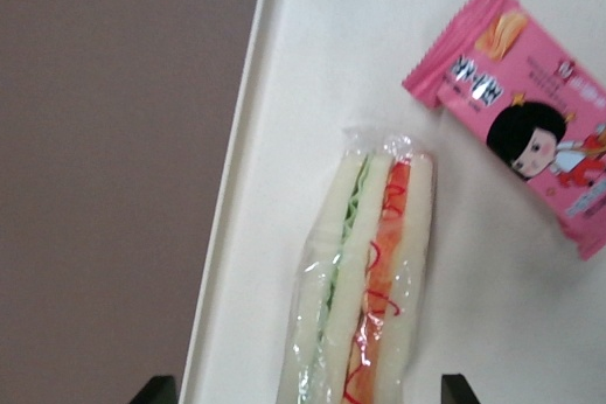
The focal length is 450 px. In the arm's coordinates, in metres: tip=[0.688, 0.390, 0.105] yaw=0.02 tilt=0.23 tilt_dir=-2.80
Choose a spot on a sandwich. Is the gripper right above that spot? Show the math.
Sandwich: at (356, 307)
Spot straight below the gripper: (349, 310)
Gap right in the image ≈ 0.003 m
Gap up in the image ≈ 0.001 m
Image right, in the arm's axes = (cos(yaw), sin(yaw)) = (cos(0.02), sin(0.02)) = (1.000, 0.020)
Image up, in the arm's axes = (-sin(yaw), cos(yaw)) = (-0.020, 1.000)
Move = gap right · image right + gap up · image up = 0.003 · (1.000, 0.020) + 0.001 · (-0.020, 1.000) = (0.003, 0.001) m
Target = tip + move = (0.688, 0.390) + (0.003, 0.001) = (0.691, 0.391) m
Length of the move = √(0.003² + 0.001²) = 0.003 m
Lined up (within 0.02 m)? 0.003 < 0.02, so yes
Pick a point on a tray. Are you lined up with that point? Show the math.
Tray: at (510, 329)
Spot straight below the gripper: (349, 310)
Gap right in the image ≈ 0.080 m
Gap up in the image ≈ -0.024 m
Image right, in the arm's axes = (cos(yaw), sin(yaw)) = (cos(0.02), sin(0.02)) = (1.000, 0.020)
Image up, in the arm's axes = (-sin(yaw), cos(yaw)) = (-0.020, 1.000)
Move = gap right · image right + gap up · image up = 0.080 · (1.000, 0.020) + (-0.024) · (-0.020, 1.000) = (0.080, -0.022) m
Target = tip + move = (0.688, 0.390) + (0.080, -0.022) = (0.768, 0.368) m
Length of the move = √(0.080² + (-0.022)²) = 0.083 m
Lined up (within 0.02 m)? 0.083 ≥ 0.02, so no
